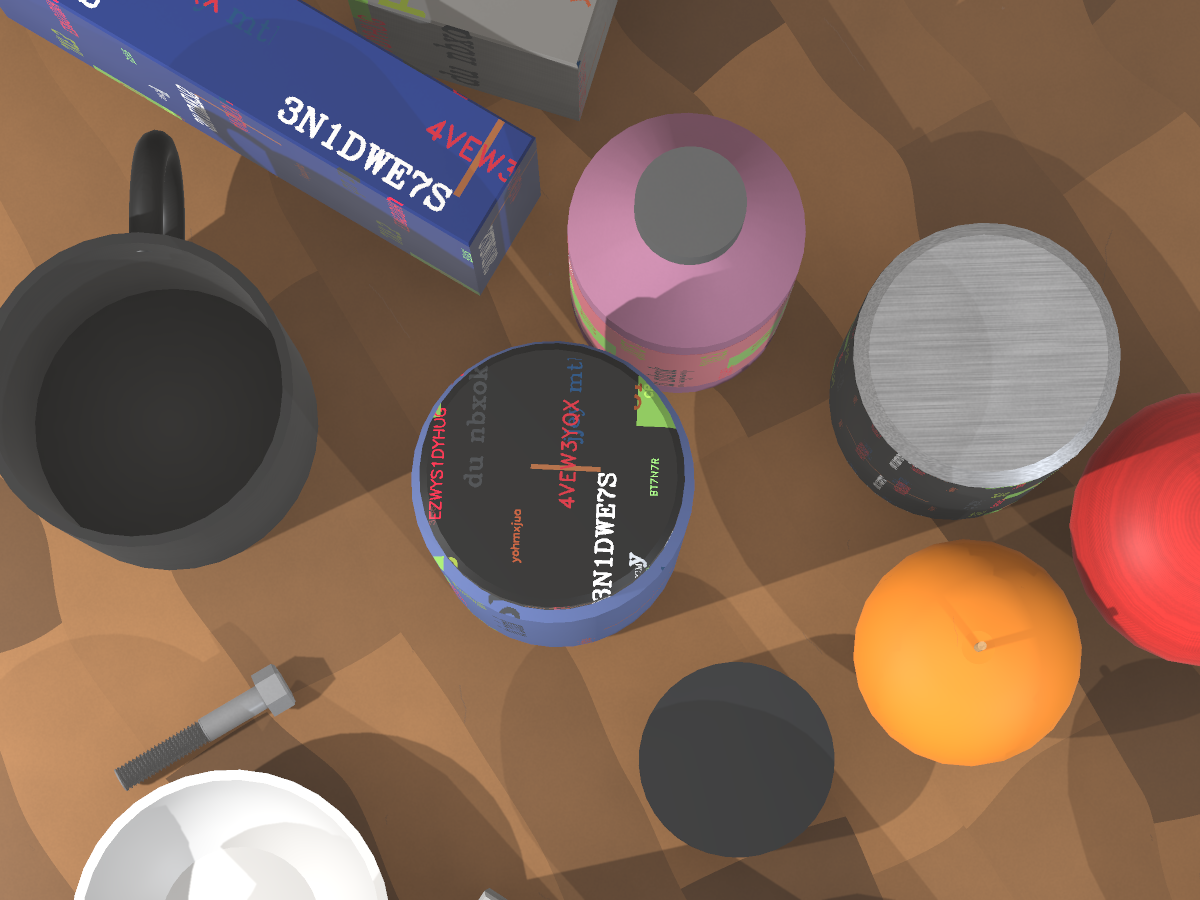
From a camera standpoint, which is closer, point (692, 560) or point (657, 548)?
point (657, 548)

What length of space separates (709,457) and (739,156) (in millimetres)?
137

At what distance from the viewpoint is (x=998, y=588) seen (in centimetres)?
101.7

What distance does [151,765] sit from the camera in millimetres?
1059

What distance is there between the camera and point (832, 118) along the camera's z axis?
109.0 centimetres

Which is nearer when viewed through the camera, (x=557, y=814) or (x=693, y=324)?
(x=693, y=324)

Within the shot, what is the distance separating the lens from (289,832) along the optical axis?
3.464 feet

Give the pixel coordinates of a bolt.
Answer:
(211,726)

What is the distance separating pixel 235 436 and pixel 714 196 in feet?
0.678

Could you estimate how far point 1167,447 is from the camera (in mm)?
1012

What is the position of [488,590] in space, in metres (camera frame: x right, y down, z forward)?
(-0.029, 0.037, 0.923)

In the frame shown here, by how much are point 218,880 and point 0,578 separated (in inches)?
4.48

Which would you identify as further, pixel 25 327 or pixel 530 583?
pixel 25 327

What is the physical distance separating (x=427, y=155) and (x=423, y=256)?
80 mm

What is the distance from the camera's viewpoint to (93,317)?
1079 millimetres

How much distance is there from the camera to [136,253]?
1012 mm

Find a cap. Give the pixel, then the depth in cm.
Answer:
[736, 759], 104.7 cm

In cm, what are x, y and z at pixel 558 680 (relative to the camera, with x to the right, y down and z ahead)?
(-1.3, 7.0, 107.1)

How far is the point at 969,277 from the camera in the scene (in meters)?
0.973
